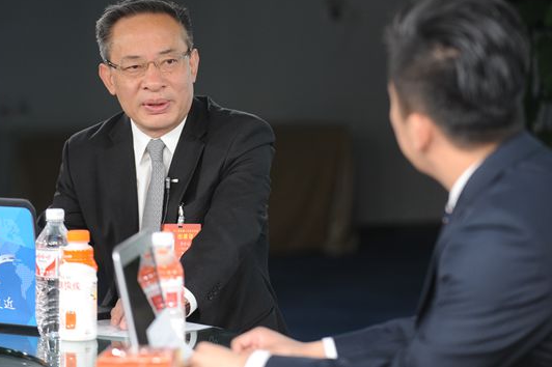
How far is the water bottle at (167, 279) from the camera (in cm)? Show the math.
Edge pixels: (165, 231), (180, 339)
Real size ≈ 17.7 cm
Size in the image = sqrt((180 - 165)^2 + (339 - 231)^2) = 109 px
Focal length ≈ 2020 px
Distance from the camera = focal length * real size / size in the image = 2020 * 17.7 / 109 = 328.0 cm
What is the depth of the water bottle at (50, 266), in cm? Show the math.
Edge pixels: (51, 208), (50, 339)
Real size ≈ 23.4 cm
Size in the image = sqrt((51 - 50)^2 + (339 - 208)^2) = 131 px
Distance from the camera = focal length * real size / size in the image = 2020 * 23.4 / 131 = 360.8 cm
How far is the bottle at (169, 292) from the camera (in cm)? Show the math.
Edge pixels: (163, 231), (180, 339)
Real size ≈ 17.7 cm
Size in the image = sqrt((180 - 163)^2 + (339 - 231)^2) = 109 px
Distance from the camera = focal length * real size / size in the image = 2020 * 17.7 / 109 = 328.0 cm
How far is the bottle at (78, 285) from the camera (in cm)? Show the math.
Edge pixels: (78, 229), (78, 341)
Real size ≈ 19.7 cm
Size in the image = 341 - 229 = 112 px
Distance from the camera = focal length * real size / size in the image = 2020 * 19.7 / 112 = 355.3 cm
